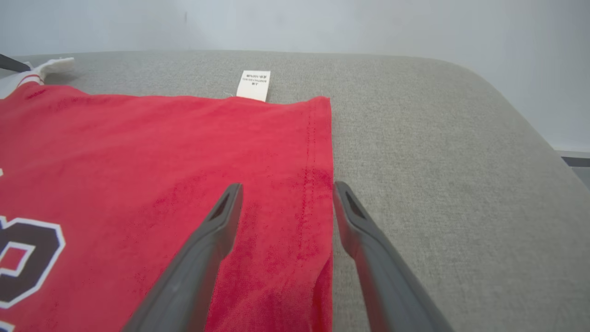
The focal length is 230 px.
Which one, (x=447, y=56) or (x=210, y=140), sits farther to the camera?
(x=447, y=56)

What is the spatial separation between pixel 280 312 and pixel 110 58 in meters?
0.343

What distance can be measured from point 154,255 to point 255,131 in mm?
106

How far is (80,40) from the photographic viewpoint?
1.425ft

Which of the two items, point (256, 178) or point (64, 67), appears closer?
point (256, 178)

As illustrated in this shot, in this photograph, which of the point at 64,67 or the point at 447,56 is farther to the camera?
the point at 447,56

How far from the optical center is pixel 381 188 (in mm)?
148

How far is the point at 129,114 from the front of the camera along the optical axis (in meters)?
0.182

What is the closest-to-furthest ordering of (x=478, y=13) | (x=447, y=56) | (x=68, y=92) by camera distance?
(x=68, y=92) → (x=478, y=13) → (x=447, y=56)

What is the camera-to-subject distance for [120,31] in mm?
420

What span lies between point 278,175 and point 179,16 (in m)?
0.433

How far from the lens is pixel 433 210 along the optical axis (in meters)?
0.140

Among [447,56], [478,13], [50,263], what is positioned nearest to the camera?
[50,263]

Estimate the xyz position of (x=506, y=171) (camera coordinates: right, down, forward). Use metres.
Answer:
(0.160, -0.009, 0.167)

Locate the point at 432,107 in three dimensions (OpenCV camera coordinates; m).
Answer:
(0.130, -0.073, 0.213)

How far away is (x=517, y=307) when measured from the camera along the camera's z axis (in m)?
0.108

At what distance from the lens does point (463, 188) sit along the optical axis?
152 millimetres

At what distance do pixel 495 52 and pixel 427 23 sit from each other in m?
0.146

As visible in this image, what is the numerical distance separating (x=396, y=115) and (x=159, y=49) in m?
0.478

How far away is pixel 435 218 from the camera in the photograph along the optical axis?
0.137m

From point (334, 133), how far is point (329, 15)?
0.319 m

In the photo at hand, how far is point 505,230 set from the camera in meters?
0.135

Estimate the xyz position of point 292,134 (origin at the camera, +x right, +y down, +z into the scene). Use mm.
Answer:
(-2, -37, 172)
